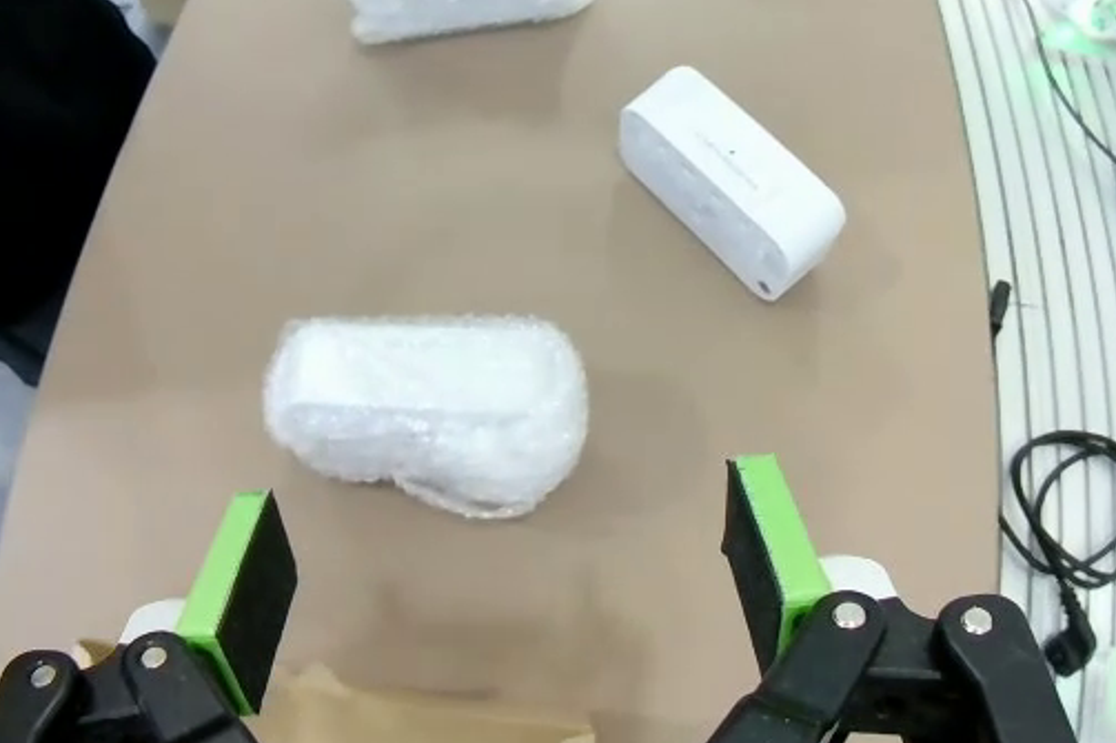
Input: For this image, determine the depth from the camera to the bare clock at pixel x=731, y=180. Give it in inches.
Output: 16.4
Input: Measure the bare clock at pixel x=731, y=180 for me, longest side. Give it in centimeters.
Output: 13.5
